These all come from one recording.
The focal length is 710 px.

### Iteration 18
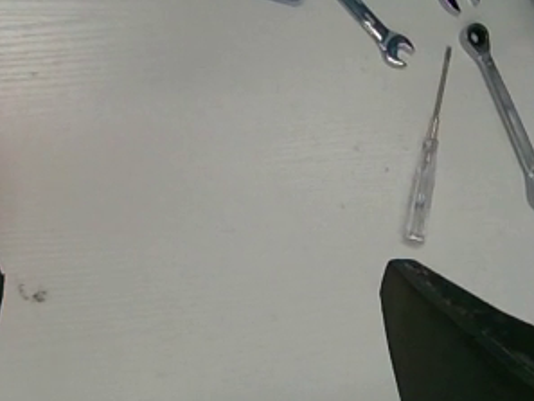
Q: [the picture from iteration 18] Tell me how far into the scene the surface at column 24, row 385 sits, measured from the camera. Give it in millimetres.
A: 396 mm.
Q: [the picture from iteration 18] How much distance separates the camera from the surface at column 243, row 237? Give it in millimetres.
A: 436 mm.

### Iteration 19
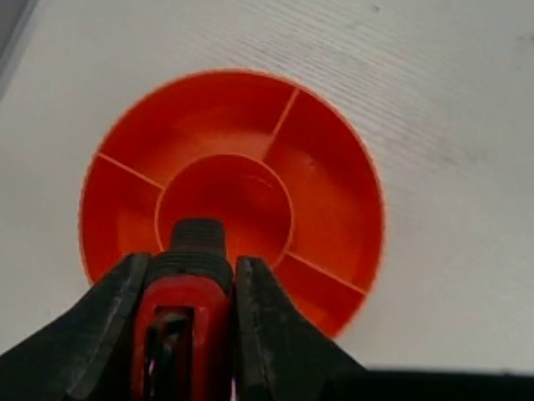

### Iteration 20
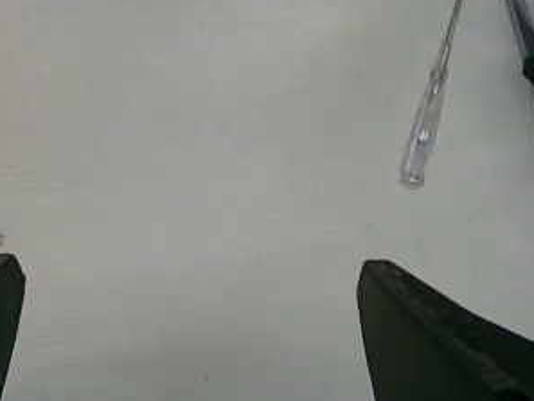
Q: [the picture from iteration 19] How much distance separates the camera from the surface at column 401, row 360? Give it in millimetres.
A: 421 mm.
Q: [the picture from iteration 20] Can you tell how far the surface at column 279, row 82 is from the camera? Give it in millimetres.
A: 391 mm.
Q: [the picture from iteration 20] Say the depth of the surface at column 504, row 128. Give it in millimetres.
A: 443 mm.
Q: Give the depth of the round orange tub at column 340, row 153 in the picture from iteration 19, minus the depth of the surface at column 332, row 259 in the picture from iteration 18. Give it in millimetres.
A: -81 mm.
